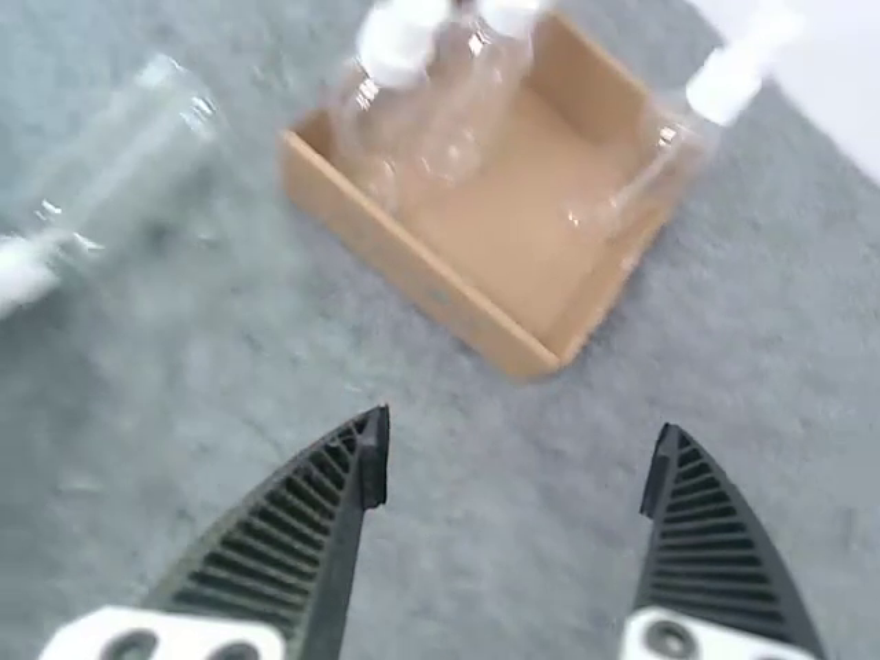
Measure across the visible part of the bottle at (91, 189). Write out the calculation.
Real span ≈ 5.3 cm
Edges: (57, 152), (133, 234)
Span in the image = √((133 - 57)² + (234 - 152)²) = 112 px
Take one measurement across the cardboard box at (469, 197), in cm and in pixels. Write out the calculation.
Real span ≈ 16.0 cm
Edges: (396, 284), (597, 47)
Span in the image = √((597 - 396)² + (284 - 47)²) = 311 px
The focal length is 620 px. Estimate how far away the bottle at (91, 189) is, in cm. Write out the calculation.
Depth = focal length × real span / span in the image = 620 × 5.3 / 112 = 29.3 cm
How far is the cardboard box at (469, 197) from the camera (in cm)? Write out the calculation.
Depth = focal length × real span / span in the image = 620 × 16.0 / 311 = 31.9 cm
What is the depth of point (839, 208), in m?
0.40
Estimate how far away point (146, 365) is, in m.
0.28
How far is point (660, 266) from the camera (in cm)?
35.6
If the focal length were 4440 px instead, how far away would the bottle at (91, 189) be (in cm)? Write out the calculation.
Depth = focal length × real span / span in the image = 4440 × 5.3 / 112 = 210.1 cm
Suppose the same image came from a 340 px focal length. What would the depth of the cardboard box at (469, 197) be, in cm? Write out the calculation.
Depth = focal length × real span / span in the image = 340 × 16.0 / 311 = 17.5 cm
